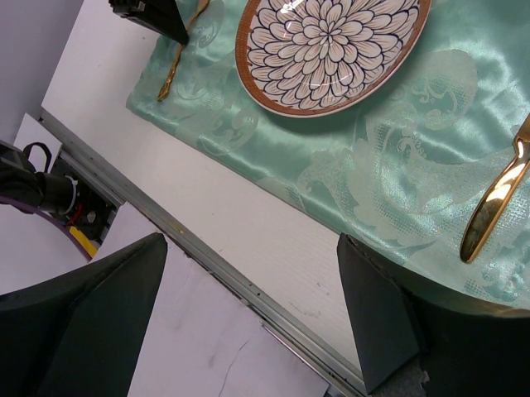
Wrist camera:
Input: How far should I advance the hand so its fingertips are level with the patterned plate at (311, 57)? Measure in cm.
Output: around 26.6 cm
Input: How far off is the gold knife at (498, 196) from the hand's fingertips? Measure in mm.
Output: around 220 mm
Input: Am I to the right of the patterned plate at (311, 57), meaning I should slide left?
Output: no
